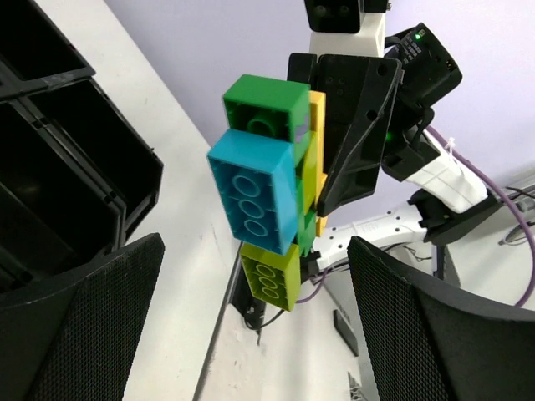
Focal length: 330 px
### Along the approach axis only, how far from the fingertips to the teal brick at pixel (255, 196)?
about 1.1 cm

